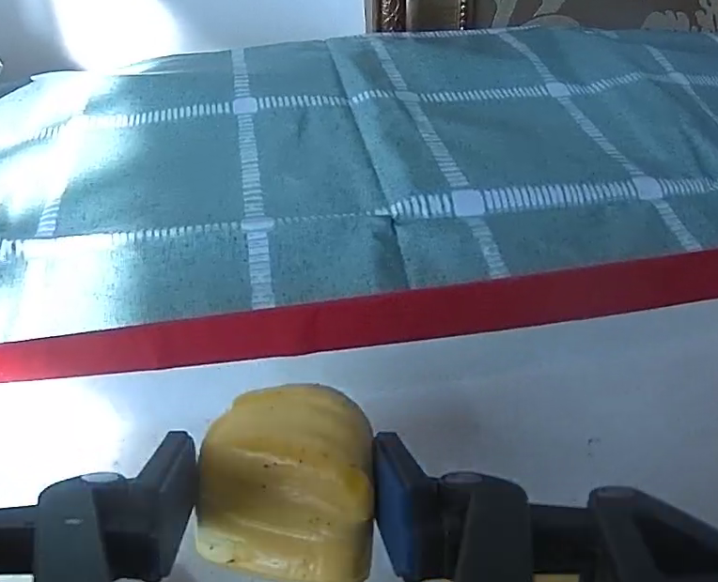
The direct distance between the surface at 125,330 and the surface at 547,424 works out to 12.8 cm.
The estimated distance from the surface at 109,64 to the surface at 400,199 is 37.4 cm.
In camera coordinates, the surface at 547,424 has a depth of 20.3 cm.
The photo places the surface at 109,64 at a depth of 54.7 cm.
In this image, the depth of the surface at 460,512 is roughly 10.1 cm.
Comparing the surface at 125,330 and the surface at 153,106, the more distant object is the surface at 153,106.
